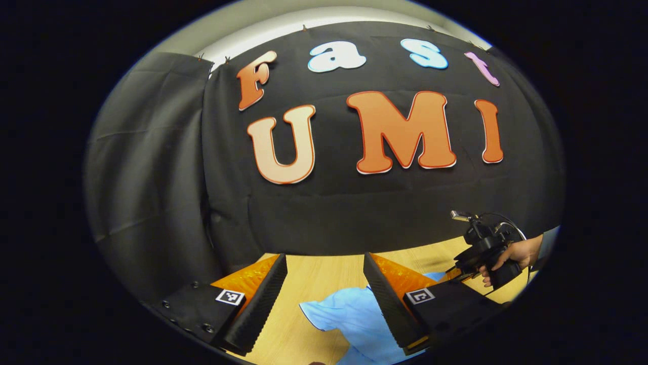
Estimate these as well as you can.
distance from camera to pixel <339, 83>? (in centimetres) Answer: Around 54.5 centimetres
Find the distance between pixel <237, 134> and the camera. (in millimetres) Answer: Around 707 millimetres
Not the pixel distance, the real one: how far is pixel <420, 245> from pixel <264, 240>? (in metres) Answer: Around 0.750 metres
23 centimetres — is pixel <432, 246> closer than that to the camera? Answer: No
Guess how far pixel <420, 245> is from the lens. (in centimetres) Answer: Around 57.5 centimetres
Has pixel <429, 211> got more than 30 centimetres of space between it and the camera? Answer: Yes
